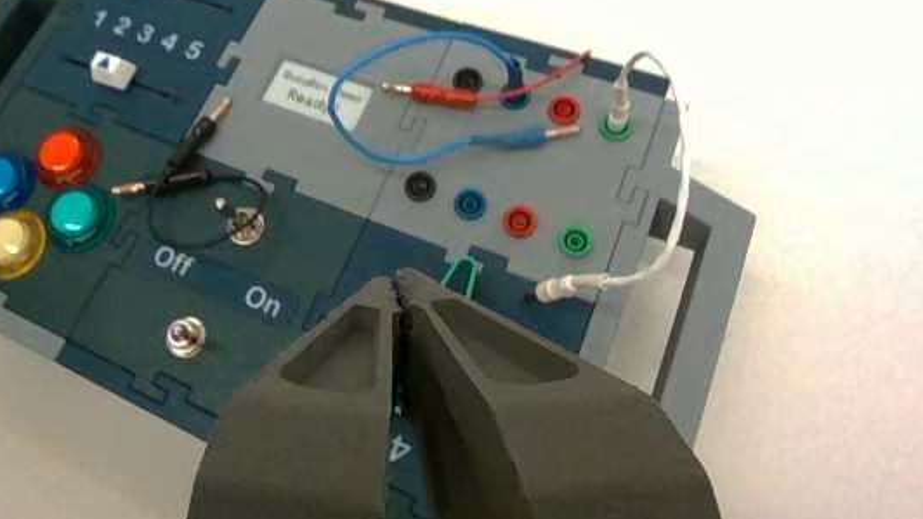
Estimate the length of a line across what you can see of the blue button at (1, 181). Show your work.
Actual size ~ 2.7 cm
Endpoints: (1, 155), (1, 212)
Size in pixels = 212 - 155 = 57 px
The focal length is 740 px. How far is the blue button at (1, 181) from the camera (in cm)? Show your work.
Distance from the camera = focal length * actual size / size in pixels = 740 * 2.7 / 57 = 35.1 cm
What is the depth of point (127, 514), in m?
0.364
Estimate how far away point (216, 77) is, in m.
0.361
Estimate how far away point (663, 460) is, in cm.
7.2
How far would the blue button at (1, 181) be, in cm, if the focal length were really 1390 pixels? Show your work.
Distance from the camera = focal length * actual size / size in pixels = 1390 * 2.7 / 57 = 65.8 cm
